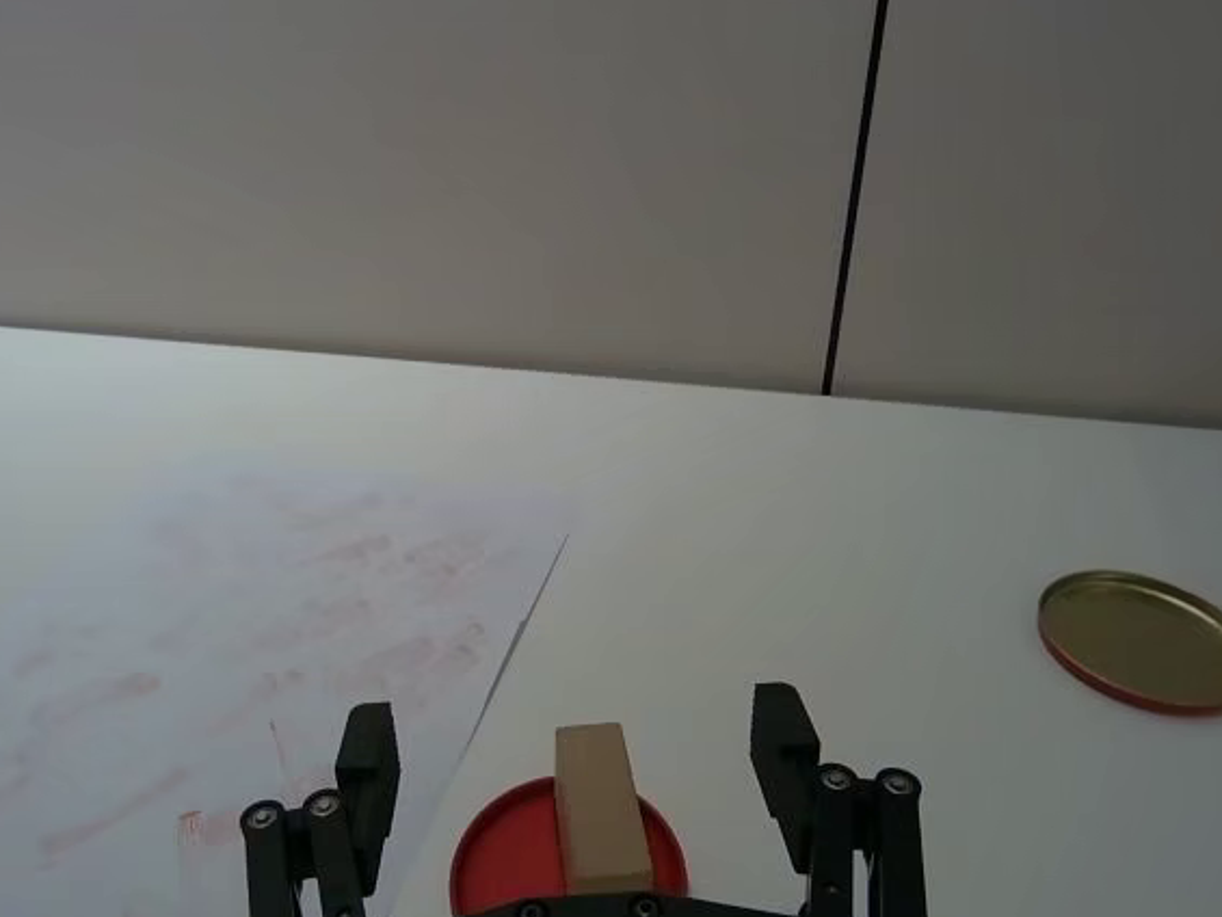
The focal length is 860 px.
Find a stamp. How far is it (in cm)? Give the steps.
Position in the image: (598, 801)
Opposite edges: (558, 815), (639, 803)
Size in the image = √((639 − 558)² + (815 − 803)²) = 82 px
Actual size ≈ 2.1 cm
Distance = focal length × actual size / size in the image = 860 × 2.1 / 82 = 22.0 cm
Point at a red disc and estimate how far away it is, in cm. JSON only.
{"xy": [513, 848], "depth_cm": 24.2}
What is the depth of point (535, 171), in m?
0.420
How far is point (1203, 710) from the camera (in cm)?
26.8
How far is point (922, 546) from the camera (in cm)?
34.4
